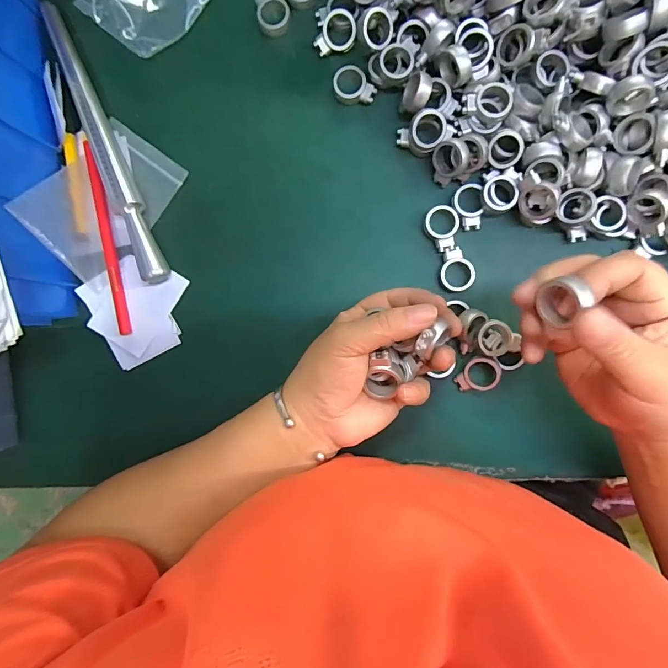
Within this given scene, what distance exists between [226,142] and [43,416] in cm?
28.0

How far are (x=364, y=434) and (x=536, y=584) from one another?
118 millimetres

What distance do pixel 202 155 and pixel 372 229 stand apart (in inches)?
5.91

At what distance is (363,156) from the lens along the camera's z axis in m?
0.313

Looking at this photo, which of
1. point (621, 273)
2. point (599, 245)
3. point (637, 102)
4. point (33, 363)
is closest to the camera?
point (621, 273)

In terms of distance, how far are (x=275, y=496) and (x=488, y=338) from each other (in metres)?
0.191

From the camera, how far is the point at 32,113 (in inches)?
11.99

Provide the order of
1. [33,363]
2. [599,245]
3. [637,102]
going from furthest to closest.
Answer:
[33,363] → [599,245] → [637,102]

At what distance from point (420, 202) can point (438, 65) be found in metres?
0.098

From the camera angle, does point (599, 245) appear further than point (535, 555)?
Yes

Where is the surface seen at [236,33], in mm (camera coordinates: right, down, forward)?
(-79, -243, 321)

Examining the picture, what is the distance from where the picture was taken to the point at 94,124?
1.022 feet

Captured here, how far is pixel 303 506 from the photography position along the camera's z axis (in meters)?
0.197

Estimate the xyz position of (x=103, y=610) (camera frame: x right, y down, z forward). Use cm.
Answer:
(-9.6, 11.6, 16.9)

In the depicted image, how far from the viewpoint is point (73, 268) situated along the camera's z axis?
0.306 metres

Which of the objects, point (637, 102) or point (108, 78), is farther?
point (108, 78)

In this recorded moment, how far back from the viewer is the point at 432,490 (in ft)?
0.763

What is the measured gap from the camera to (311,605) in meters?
0.148

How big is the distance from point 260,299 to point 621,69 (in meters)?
0.305

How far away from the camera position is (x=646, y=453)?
0.758 feet

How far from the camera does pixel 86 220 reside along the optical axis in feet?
1.072

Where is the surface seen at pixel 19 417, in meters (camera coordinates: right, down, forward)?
(-0.265, 0.070, 0.340)

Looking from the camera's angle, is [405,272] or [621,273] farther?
[405,272]
